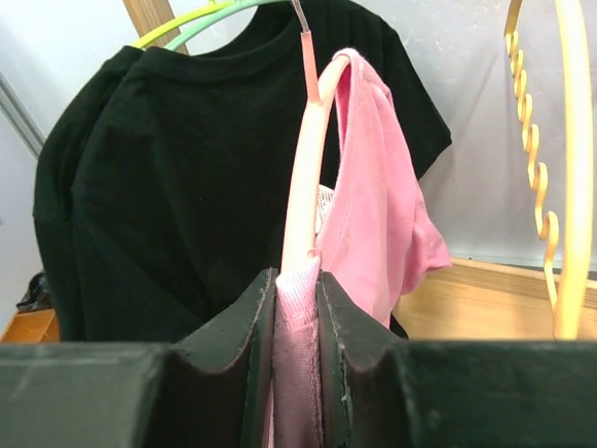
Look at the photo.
[INFO] pixel (319, 41) camera depth (centimetres): 41.5
[INFO] camera range to pixel (69, 361) (centimetres): 3.3
[INFO] pixel (155, 311) z-depth (centimetres): 38.2
[INFO] measured depth of pixel (269, 117) (centimetres): 40.6
[INFO] more distant: pixel (299, 153) or pixel (330, 278): pixel (299, 153)
